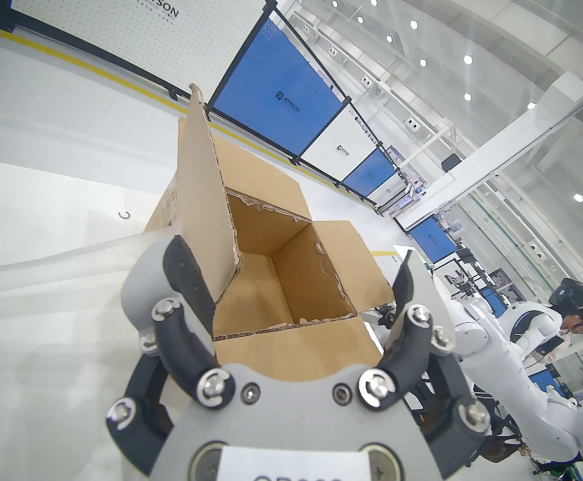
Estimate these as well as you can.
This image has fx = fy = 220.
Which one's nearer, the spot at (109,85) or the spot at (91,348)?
The spot at (91,348).

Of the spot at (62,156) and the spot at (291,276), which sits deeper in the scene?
My answer is the spot at (62,156).

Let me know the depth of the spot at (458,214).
It's about 6.331 meters away.

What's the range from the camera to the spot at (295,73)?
2.200 meters from the camera.

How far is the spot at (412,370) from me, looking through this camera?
About 0.065 meters.

